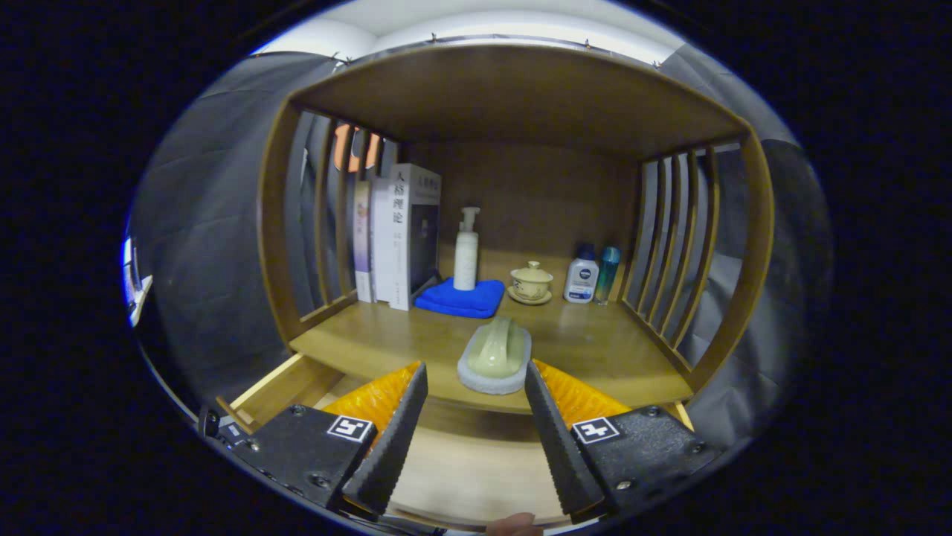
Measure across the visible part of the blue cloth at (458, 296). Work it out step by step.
Physical size ~ 14.1 cm
Opposite edges: (420, 294), (500, 300)
Size in the image = sqrt((500 - 420)**2 + (300 - 294)**2) = 80 px
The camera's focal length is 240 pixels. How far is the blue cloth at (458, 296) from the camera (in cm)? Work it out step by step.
Distance from the camera = focal length * physical size / size in the image = 240 * 14.1 / 80 = 42.3 cm
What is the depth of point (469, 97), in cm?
24.7
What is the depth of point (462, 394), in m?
0.204
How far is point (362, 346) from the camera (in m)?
0.263
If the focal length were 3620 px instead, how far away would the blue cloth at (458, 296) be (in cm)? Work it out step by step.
Distance from the camera = focal length * physical size / size in the image = 3620 * 14.1 / 80 = 638.0 cm
